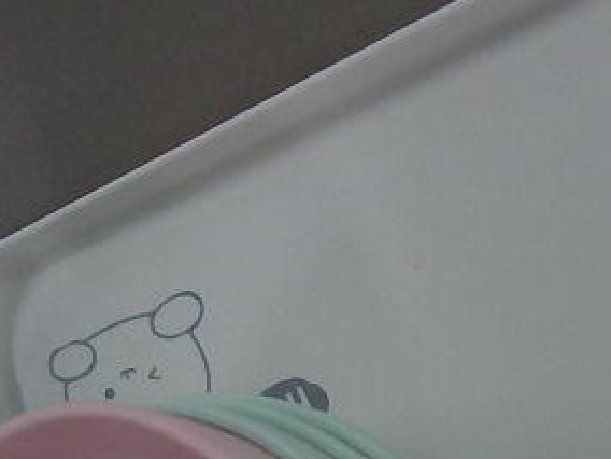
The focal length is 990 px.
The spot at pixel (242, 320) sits 28 cm from the camera.
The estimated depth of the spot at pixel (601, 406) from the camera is 24 cm.
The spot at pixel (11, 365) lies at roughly 32 cm from the camera.
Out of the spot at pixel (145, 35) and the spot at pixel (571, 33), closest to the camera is the spot at pixel (571, 33).
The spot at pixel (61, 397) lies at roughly 31 cm from the camera.
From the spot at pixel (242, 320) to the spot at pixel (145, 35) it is 9 cm.
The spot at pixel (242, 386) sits 28 cm from the camera.
